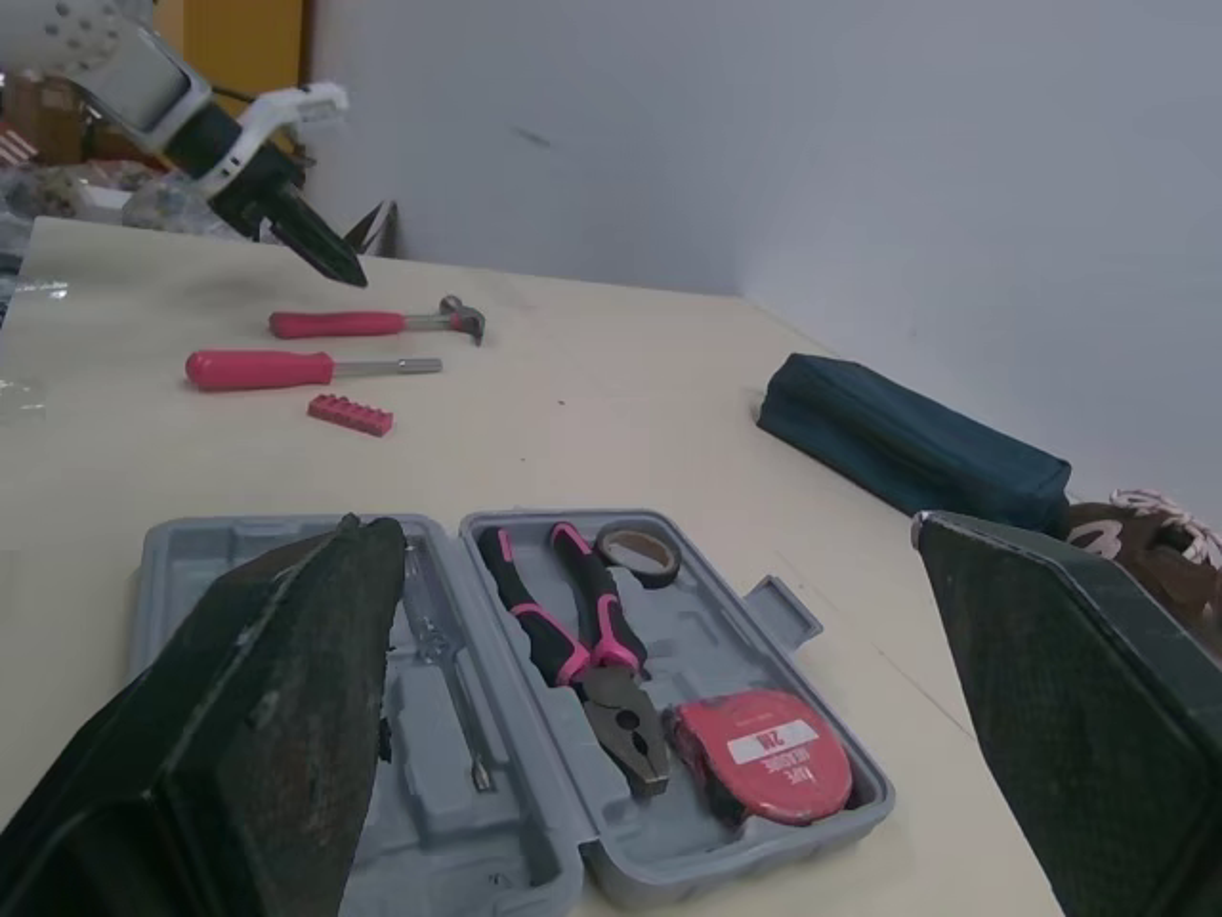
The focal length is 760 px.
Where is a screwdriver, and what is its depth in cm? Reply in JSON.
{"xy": [218, 371], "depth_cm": 44.1}
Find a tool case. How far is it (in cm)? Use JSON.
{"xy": [447, 849], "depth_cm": 22.3}
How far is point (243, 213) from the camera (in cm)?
50.3
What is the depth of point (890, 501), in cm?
58.3
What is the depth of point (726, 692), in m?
0.32
